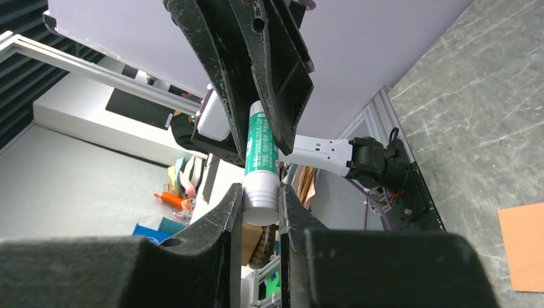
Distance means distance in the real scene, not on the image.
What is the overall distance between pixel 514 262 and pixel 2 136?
3.72 m

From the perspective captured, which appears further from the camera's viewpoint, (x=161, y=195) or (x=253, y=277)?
(x=161, y=195)

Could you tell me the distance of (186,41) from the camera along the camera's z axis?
0.73 m

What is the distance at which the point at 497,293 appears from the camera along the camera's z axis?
0.38 m

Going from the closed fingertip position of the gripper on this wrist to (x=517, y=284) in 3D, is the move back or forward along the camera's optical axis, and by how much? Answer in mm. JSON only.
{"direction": "forward", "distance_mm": 213}

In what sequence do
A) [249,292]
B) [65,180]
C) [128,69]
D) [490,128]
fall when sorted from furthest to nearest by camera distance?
1. [65,180]
2. [249,292]
3. [128,69]
4. [490,128]

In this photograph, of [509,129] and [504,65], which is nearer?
[509,129]

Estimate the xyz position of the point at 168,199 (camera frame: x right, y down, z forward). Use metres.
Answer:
(-1.210, 0.525, 3.092)

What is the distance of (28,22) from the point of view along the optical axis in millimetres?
2621

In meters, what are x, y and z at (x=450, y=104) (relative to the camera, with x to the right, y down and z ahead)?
(0.350, -0.096, 0.557)

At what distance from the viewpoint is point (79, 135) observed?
10.133ft

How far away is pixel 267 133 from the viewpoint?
16.6 cm

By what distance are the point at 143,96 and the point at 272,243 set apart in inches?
44.21

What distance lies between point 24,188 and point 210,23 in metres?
3.39

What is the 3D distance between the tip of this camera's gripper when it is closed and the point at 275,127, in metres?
0.04

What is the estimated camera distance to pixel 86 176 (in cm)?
290.9

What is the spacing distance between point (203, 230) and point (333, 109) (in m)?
0.80

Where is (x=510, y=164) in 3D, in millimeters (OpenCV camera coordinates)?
(356, 18, 419)

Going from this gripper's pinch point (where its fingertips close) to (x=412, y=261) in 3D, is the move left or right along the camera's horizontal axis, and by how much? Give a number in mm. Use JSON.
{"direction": "right", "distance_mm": 21}

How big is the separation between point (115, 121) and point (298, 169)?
2884 mm

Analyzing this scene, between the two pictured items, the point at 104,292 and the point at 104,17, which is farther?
the point at 104,17

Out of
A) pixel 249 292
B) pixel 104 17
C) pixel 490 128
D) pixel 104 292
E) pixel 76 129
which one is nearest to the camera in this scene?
pixel 104 292

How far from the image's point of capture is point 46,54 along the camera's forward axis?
2.362 ft

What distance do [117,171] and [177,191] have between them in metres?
0.69

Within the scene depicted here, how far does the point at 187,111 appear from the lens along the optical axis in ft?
2.67

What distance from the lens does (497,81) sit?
0.48 metres

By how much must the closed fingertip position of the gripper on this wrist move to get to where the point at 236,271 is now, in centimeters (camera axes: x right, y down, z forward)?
(-0.7, 1.9, -6.2)
